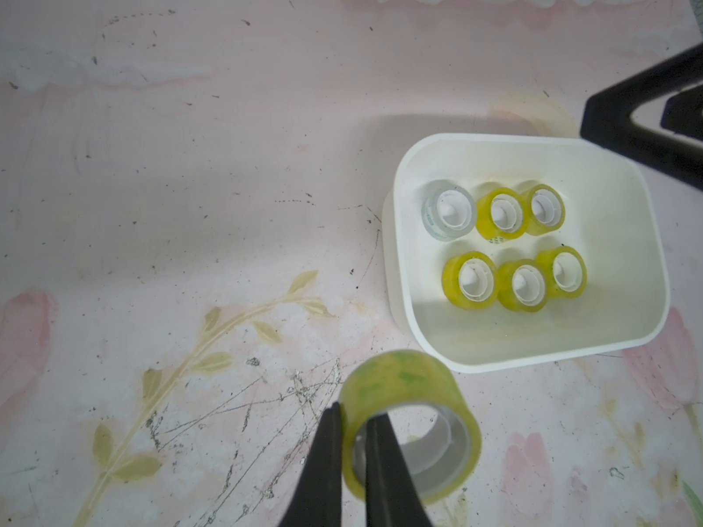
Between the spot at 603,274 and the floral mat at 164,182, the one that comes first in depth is the floral mat at 164,182.
